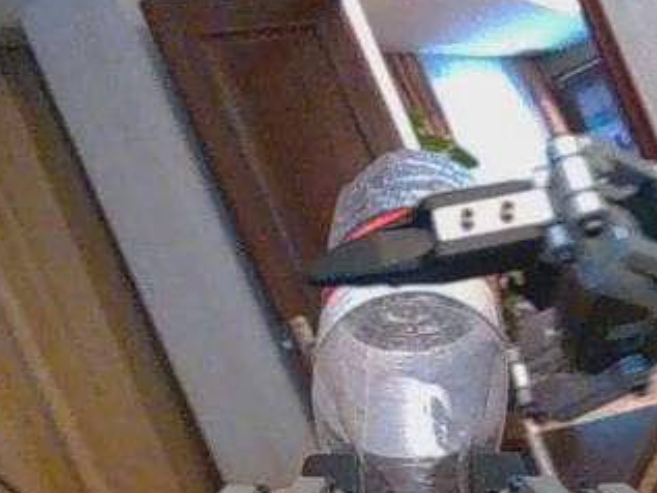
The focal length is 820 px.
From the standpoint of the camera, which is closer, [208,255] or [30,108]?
[208,255]

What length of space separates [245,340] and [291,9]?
3.798 feet

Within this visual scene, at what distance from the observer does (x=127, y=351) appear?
306.7 cm

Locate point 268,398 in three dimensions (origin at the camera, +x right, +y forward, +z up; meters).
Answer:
(-0.181, 2.495, -0.467)

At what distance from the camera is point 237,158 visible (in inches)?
95.64

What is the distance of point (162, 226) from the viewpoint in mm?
2588

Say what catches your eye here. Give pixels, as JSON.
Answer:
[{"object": "bottle", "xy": [411, 367]}]

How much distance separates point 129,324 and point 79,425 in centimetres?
44.4

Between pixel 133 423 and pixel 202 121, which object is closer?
pixel 202 121

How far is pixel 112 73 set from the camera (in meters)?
2.567

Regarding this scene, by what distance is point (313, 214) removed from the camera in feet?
8.450

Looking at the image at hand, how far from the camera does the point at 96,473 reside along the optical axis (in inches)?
108.03

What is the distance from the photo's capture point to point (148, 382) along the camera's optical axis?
3074 millimetres

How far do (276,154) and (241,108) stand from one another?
173 millimetres

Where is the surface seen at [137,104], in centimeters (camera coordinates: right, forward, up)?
(-57.5, 253.2, 42.9)

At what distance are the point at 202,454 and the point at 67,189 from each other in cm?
112.2

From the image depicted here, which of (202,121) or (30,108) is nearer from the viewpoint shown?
(202,121)

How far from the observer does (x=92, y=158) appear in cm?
269.9
